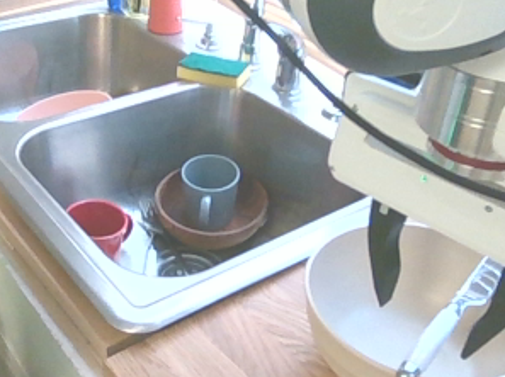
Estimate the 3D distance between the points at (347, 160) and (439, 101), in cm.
10.8
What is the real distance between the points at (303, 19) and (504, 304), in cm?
24.5
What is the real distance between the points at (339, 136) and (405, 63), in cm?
16.2
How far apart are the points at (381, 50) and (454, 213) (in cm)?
16.6
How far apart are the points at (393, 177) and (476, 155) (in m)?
0.070
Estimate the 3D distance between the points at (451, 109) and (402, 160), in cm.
7.5
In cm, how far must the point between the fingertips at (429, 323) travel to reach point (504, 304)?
7.7
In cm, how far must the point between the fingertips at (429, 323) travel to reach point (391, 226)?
8.6
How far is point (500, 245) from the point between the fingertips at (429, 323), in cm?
11.4
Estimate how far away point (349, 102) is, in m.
0.460
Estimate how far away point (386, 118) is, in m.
0.441
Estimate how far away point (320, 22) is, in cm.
31.4
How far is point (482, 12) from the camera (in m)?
0.301
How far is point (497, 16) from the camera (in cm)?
30.3
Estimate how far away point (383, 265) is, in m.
0.504
